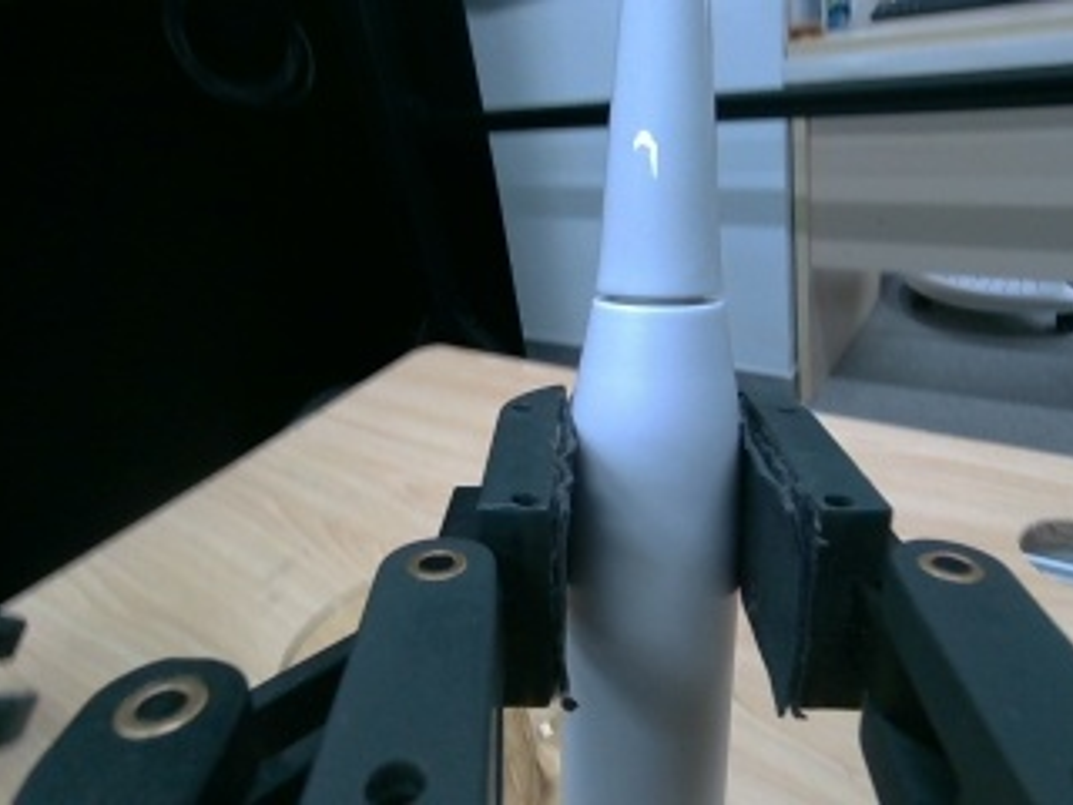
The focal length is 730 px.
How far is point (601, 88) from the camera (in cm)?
141.3
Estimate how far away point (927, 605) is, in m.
0.065
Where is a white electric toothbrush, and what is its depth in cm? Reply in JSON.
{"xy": [652, 397], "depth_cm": 9.0}
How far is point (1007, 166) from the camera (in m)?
1.152
